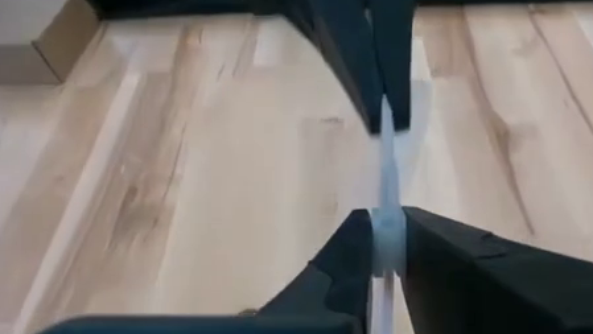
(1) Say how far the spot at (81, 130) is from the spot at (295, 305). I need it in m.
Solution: 0.398 m.
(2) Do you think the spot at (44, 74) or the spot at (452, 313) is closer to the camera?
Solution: The spot at (452, 313).
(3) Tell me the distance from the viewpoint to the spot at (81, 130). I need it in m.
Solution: 0.406 m.
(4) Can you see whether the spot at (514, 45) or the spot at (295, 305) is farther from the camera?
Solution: The spot at (514, 45).
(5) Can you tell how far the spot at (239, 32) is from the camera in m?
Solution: 0.475 m.
